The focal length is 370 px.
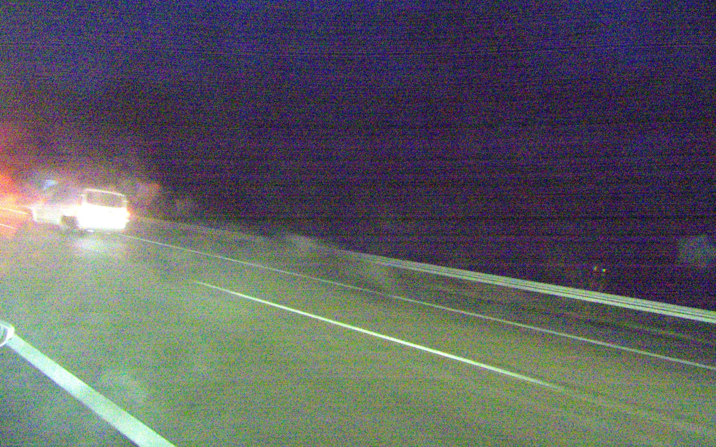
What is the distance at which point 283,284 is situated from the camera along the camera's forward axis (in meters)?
9.41

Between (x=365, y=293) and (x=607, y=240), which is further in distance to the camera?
(x=607, y=240)

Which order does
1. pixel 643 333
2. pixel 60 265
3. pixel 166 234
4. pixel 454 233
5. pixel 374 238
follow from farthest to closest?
pixel 166 234
pixel 374 238
pixel 454 233
pixel 643 333
pixel 60 265

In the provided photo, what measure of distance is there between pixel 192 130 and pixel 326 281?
22.6 m

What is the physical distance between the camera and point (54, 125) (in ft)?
107

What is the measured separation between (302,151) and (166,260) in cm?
1313

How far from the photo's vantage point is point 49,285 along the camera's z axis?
20.2 ft

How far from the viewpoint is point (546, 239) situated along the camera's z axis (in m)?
17.5

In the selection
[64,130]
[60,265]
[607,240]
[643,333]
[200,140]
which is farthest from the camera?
[200,140]

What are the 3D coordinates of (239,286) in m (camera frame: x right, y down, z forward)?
(-2.72, 1.15, 8.32)

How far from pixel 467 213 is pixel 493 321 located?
9.23 m

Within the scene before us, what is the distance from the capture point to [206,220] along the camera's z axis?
94.0 feet

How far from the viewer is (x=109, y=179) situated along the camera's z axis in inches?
1544

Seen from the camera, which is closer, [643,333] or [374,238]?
[643,333]

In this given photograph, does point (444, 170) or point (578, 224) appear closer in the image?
point (578, 224)

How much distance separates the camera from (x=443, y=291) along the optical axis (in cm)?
1279

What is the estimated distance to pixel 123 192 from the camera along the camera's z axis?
1411 cm

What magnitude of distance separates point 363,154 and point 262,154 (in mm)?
7770

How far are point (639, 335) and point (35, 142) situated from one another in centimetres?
4328

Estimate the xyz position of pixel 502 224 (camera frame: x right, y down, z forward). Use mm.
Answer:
(7223, -451, 18540)

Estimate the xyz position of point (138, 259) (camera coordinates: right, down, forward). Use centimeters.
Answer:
(-615, 71, 1024)

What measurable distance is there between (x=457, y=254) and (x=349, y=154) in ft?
27.5

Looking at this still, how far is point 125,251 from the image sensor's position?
11.8 meters
